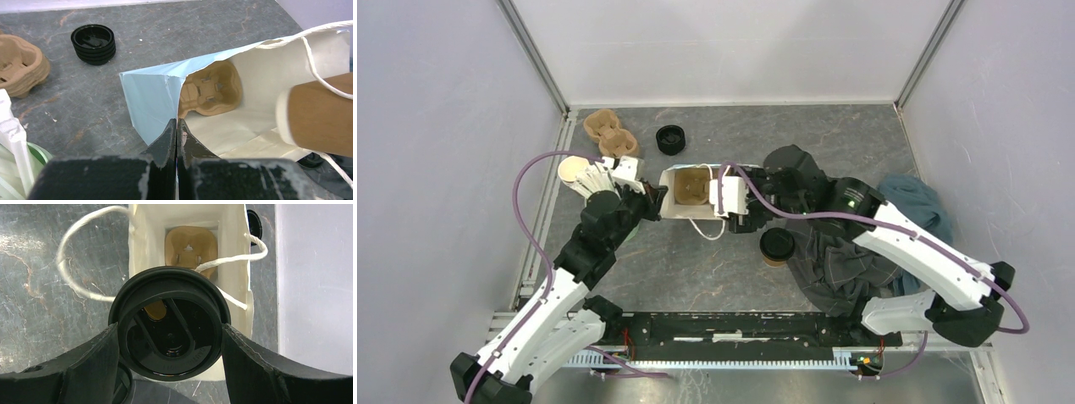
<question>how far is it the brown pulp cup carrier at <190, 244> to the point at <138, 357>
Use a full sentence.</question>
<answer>The vector from the brown pulp cup carrier at <190, 244> to the point at <138, 357> has a length of 224 mm.</answer>
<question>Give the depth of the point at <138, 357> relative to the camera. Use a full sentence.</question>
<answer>From the viewpoint of this photo, the point at <138, 357> is 148 mm away.</answer>
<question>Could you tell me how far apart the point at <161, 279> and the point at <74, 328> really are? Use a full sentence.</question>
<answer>The vector from the point at <161, 279> to the point at <74, 328> has a length of 312 mm.</answer>
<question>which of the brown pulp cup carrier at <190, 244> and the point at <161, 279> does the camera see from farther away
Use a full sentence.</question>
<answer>Of the two, the brown pulp cup carrier at <190, 244> and the point at <161, 279>, the farther is the brown pulp cup carrier at <190, 244>.</answer>
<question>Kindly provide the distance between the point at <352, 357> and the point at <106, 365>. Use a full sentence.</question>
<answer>distance from the point at <352, 357> to the point at <106, 365> is roughly 665 mm</answer>
